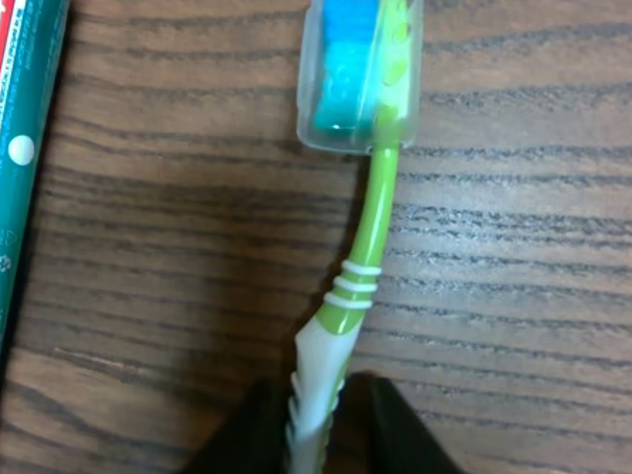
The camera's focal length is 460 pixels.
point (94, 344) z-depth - 100 millimetres
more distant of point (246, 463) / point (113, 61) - point (113, 61)
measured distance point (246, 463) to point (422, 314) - 50 millimetres
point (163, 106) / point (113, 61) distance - 16 millimetres
